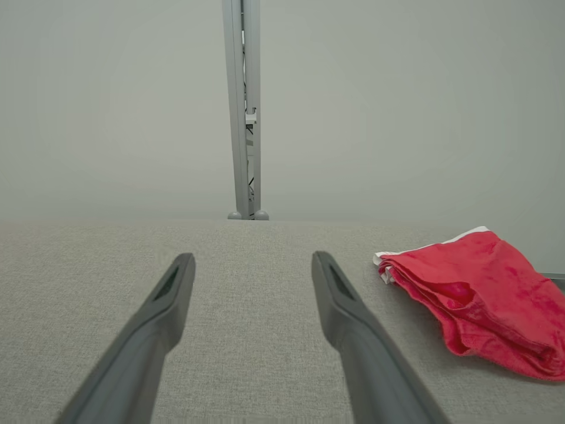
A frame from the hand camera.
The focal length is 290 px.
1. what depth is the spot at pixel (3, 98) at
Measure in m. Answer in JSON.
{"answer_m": 0.64}
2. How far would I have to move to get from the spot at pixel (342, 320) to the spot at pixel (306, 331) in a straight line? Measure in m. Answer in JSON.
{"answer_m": 0.21}
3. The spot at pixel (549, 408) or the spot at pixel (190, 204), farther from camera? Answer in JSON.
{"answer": "spot at pixel (190, 204)"}
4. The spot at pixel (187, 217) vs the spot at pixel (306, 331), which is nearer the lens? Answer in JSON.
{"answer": "spot at pixel (306, 331)"}
